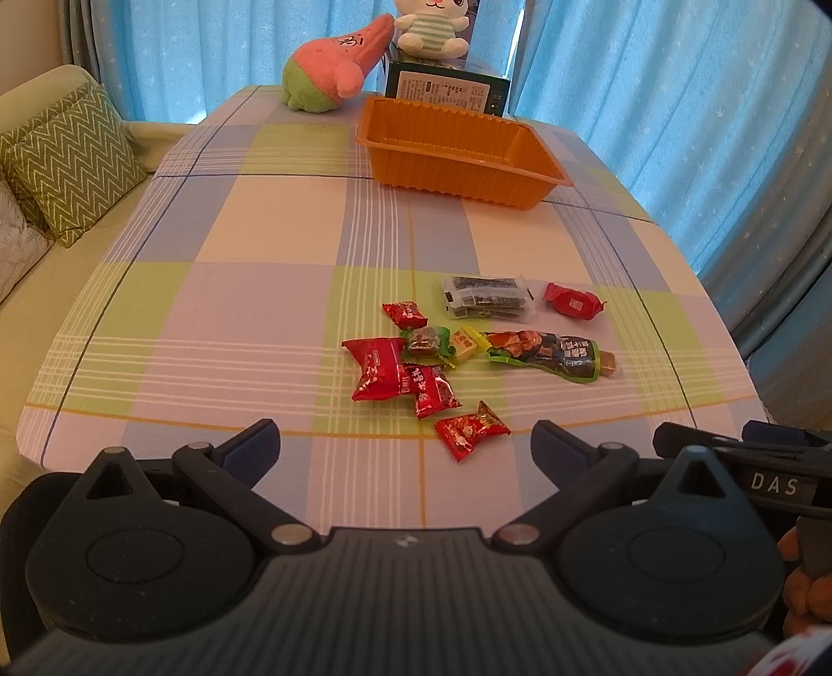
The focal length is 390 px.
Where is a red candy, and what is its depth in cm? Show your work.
Location: (382, 378)
Endpoints: (372, 338), (381, 400)
Apparent size = sqrt((381 - 372)**2 + (400 - 338)**2) = 63 px
True size ~ 4.6 cm
Distance from the camera = focal length * true size / apparent size = 390 * 4.6 / 63 = 28.5 cm
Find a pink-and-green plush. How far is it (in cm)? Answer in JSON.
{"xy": [325, 71], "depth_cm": 54.4}
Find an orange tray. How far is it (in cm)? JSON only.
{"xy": [478, 165], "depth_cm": 42.1}
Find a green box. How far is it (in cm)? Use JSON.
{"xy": [457, 83], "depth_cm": 53.8}
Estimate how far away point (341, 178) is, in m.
0.472
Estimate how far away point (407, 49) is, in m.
0.499
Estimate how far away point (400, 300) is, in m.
0.355
